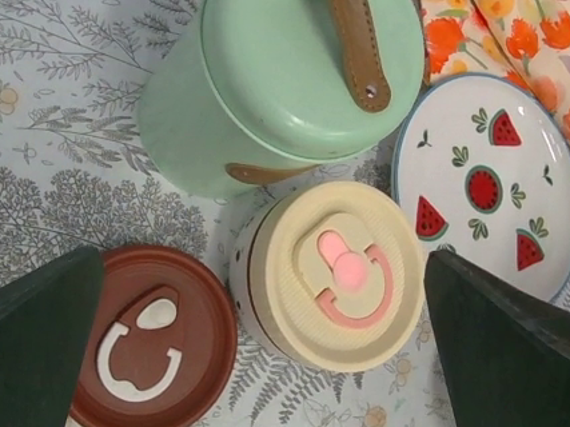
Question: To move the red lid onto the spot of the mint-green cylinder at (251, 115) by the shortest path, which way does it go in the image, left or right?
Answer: Right.

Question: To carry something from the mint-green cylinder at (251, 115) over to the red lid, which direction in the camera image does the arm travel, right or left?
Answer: Left.

